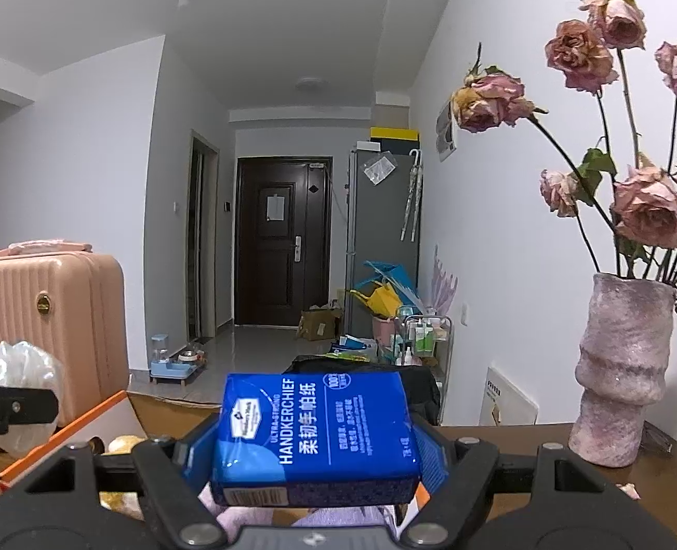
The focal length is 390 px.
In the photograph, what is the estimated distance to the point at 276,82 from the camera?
3.61 metres

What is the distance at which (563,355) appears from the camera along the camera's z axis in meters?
0.87

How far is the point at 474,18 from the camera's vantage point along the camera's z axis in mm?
1466

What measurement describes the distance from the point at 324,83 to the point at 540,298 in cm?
337.0

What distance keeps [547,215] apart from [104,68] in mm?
3216

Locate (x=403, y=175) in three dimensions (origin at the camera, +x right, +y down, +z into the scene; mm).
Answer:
(503, -779, 2908)

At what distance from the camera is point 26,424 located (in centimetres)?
13.2

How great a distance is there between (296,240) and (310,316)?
1.04m

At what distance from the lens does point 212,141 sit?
381.3 cm

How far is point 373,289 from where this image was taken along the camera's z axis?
2.76 metres

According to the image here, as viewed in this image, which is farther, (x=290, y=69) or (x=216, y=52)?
(x=290, y=69)

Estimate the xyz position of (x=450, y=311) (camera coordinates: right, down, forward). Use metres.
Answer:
(0.593, 0.184, 1.980)

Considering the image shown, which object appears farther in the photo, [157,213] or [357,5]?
[157,213]

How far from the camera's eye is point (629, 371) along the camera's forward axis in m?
0.35

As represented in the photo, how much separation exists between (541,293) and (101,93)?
3.18 metres

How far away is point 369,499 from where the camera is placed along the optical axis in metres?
0.11

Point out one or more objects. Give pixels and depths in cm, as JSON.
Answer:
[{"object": "pink vase", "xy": [626, 365], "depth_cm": 34.7}, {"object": "blue tissue pack", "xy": [315, 434], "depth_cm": 11.6}]

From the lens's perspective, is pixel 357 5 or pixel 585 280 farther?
pixel 357 5
